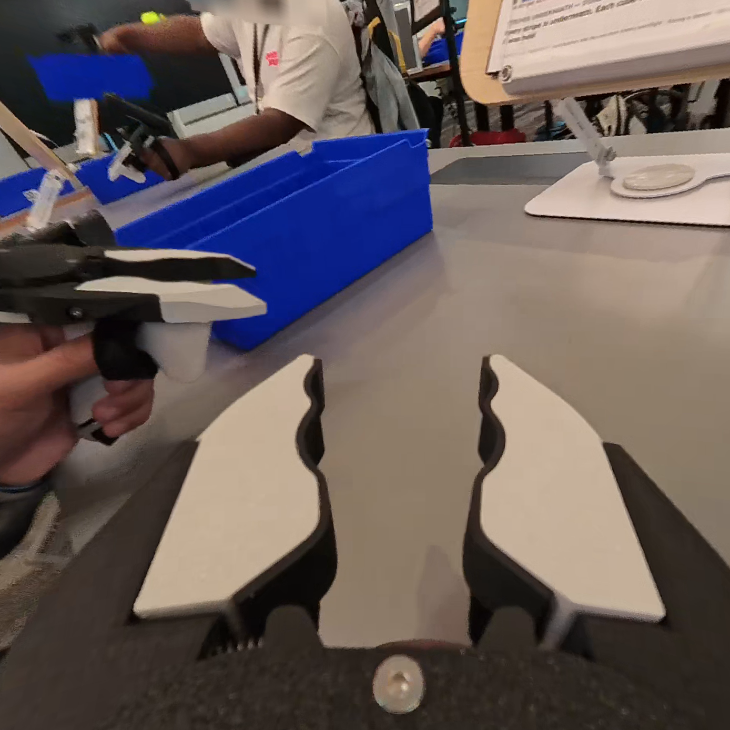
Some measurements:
Query: In terms of distance from the camera, does the spot at column 590, row 162 exceed the spot at column 425, row 529? Reply YES or NO.
Result: YES
Query: If I'm looking through this camera, how far away is the spot at column 484, row 333? Tell me briefly.
Result: Around 31.1 cm.
Query: How far apart, point to point, are the spot at column 590, row 162 and the spot at column 495, row 164? Tell me briefly.
Result: Straight line: 16.1 cm.
Query: The spot at column 696, row 695 is how far from the camera? Tell me briefly.
Result: About 4.6 cm.
Query: How much distance separates the camera from the spot at column 492, row 427? Tell me briefly.
Result: 9.5 cm, roughly.
Query: Which is nearer to us in this shot, the spot at column 495, row 164 or the spot at column 412, row 464? Tell me briefly.
Result: That's the spot at column 412, row 464.
